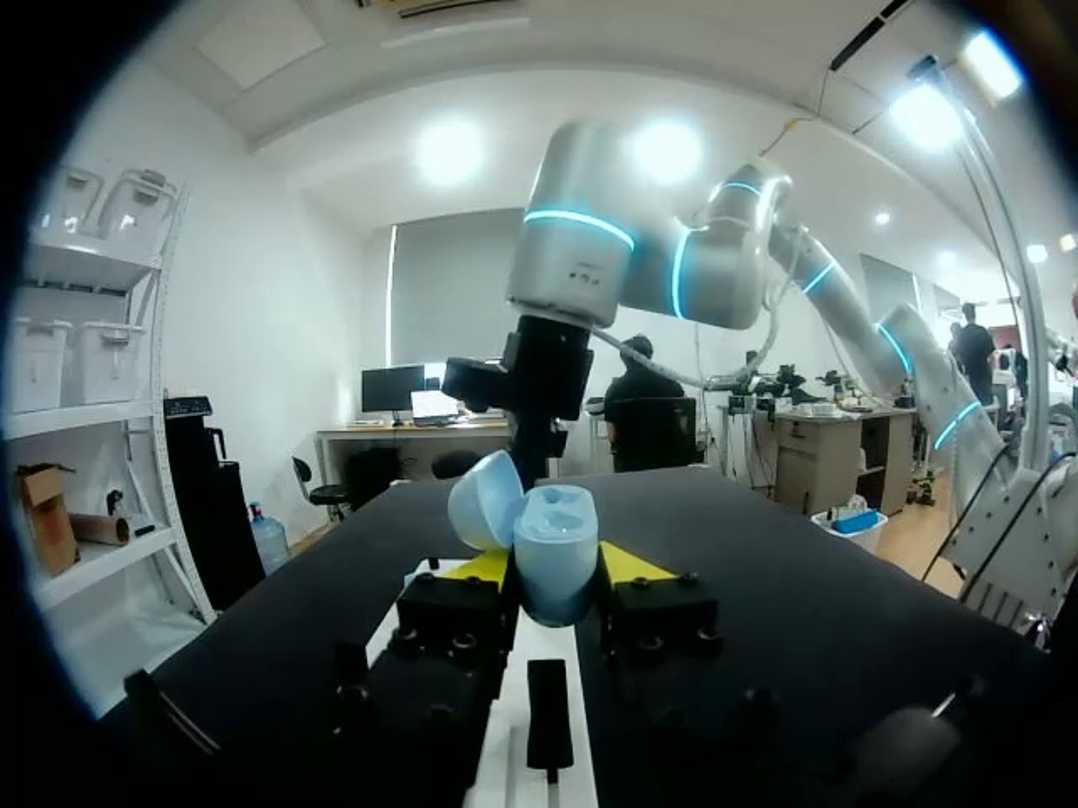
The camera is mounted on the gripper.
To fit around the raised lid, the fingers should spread 2.5 centimetres.
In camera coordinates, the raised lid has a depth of 10.8 centimetres.
